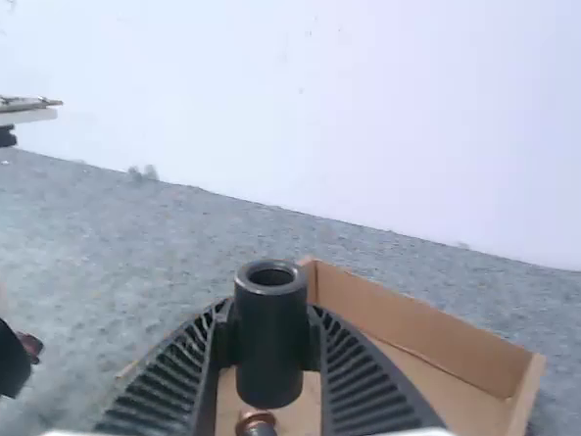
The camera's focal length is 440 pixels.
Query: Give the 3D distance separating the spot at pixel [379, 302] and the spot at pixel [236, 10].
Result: Around 13.2 inches.
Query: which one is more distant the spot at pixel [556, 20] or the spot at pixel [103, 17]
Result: The spot at pixel [103, 17] is more distant.
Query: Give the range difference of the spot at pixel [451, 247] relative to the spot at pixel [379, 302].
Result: by 5.6 inches
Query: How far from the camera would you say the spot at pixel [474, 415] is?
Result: Approximately 10.2 inches.
